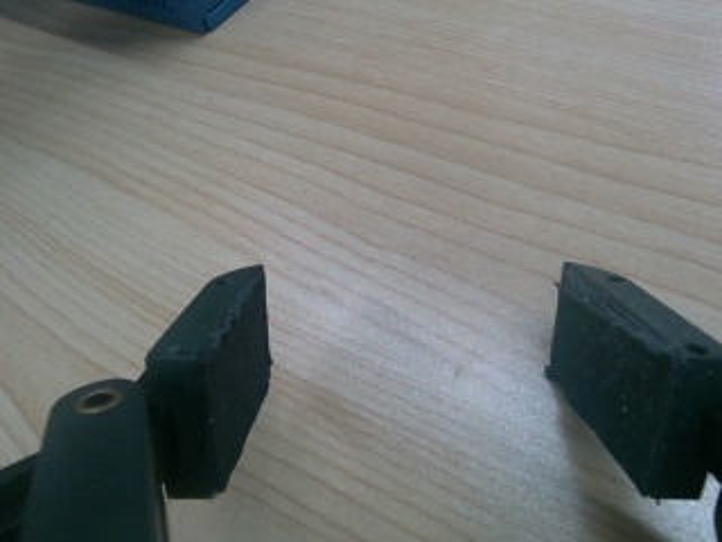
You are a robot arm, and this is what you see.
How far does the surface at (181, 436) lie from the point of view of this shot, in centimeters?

7 centimeters

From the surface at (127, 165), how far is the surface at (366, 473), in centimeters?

14 centimeters

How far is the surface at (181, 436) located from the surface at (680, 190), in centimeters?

13 centimeters

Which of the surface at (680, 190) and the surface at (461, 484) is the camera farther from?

the surface at (680, 190)

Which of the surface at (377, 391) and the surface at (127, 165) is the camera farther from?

the surface at (127, 165)

